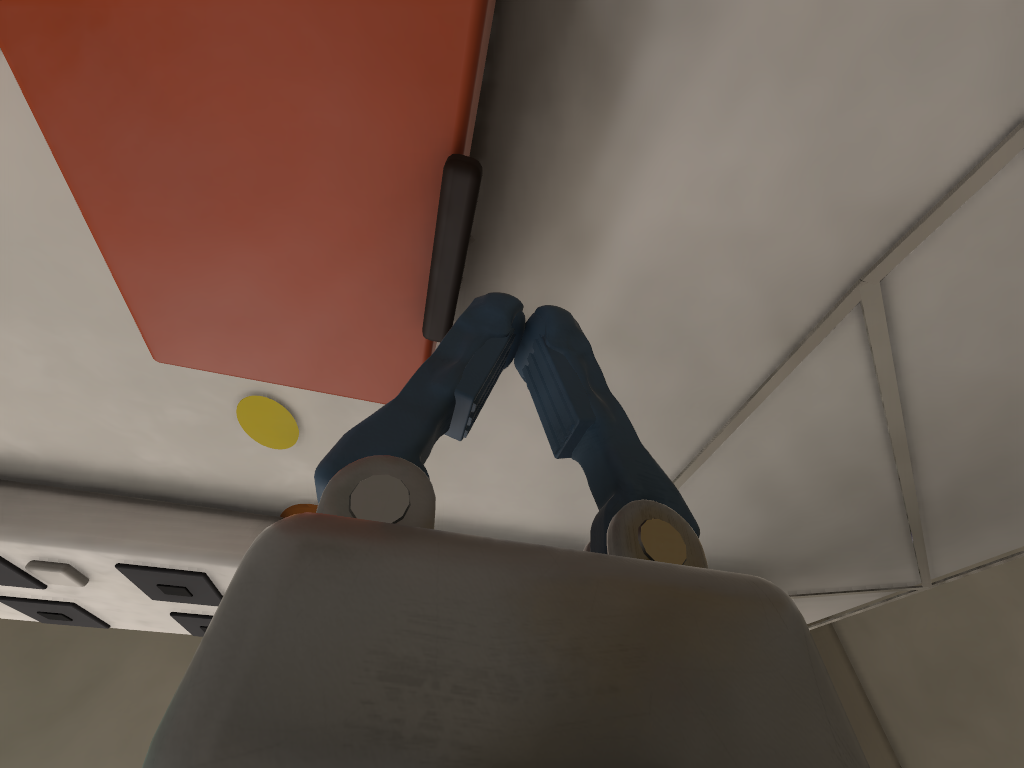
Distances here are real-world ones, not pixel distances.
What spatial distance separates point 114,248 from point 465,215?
0.384 feet

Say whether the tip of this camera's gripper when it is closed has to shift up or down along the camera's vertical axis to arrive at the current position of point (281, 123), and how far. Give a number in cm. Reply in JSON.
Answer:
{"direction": "up", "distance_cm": 5.0}

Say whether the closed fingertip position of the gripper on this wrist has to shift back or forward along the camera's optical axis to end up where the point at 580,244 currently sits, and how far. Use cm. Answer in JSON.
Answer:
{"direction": "forward", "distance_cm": 6.3}

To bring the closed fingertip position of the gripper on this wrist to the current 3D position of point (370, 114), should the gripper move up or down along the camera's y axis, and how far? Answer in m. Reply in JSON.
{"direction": "up", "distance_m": 0.051}

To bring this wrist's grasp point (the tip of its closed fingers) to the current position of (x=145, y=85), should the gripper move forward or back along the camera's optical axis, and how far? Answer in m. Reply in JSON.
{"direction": "back", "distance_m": 0.024}

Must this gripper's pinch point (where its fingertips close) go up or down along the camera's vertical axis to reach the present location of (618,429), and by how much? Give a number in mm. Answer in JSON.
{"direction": "down", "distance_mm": 28}

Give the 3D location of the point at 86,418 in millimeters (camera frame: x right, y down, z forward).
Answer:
(-301, 24, 282)

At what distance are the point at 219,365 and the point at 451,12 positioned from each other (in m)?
0.150

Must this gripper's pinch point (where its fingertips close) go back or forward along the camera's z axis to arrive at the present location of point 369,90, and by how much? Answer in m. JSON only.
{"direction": "back", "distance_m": 0.024}

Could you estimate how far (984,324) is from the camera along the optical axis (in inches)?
8.28

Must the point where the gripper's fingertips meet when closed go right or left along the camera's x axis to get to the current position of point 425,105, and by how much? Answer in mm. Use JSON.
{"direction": "left", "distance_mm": 24}

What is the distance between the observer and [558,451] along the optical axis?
99mm

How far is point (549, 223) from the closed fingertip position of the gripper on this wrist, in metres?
0.079

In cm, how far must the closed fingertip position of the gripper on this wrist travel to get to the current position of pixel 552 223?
8.0

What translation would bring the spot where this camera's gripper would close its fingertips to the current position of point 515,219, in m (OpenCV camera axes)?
(-0.001, -0.056, 0.055)

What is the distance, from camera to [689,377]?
242mm

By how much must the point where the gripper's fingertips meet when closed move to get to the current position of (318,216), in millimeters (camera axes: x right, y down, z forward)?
(-60, -33, -2)

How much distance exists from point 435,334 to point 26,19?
116 mm

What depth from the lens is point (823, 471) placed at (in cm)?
30.8

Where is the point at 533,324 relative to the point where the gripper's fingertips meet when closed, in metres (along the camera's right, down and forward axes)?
(0.004, 0.001, -0.012)
